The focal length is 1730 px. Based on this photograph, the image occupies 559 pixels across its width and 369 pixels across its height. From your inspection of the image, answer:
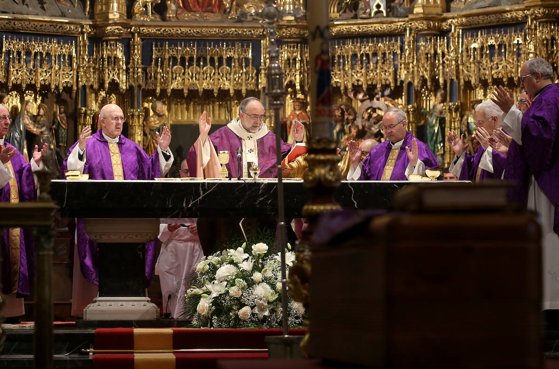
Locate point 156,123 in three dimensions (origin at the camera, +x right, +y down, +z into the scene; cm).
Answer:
(-164, -82, 2313)

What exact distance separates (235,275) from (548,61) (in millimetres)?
10316

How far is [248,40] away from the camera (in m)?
23.9

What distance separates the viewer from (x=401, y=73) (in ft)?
74.4

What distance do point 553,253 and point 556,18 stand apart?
28.2 feet

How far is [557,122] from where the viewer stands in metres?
12.4

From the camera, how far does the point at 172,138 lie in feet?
76.2

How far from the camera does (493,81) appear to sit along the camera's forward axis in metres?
21.6

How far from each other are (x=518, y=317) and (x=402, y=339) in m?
0.30

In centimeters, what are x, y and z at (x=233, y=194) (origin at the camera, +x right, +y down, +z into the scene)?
(-31, 7, 1186)

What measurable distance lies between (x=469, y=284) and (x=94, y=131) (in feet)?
62.8

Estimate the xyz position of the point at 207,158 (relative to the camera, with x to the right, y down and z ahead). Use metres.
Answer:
(-0.67, -0.24, 16.22)

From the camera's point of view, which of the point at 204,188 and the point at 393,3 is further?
the point at 393,3

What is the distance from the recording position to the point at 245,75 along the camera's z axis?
929 inches

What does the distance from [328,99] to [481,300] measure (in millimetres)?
2165

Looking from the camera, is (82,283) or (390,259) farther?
(82,283)

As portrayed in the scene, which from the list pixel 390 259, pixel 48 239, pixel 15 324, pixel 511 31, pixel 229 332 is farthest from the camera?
pixel 511 31

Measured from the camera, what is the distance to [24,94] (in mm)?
22605

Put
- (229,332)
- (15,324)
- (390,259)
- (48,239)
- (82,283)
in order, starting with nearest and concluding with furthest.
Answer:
1. (390,259)
2. (48,239)
3. (229,332)
4. (15,324)
5. (82,283)

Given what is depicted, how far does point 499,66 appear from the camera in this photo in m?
21.4

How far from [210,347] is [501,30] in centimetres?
1227

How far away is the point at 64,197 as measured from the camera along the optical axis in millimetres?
11510

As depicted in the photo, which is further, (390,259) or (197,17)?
(197,17)
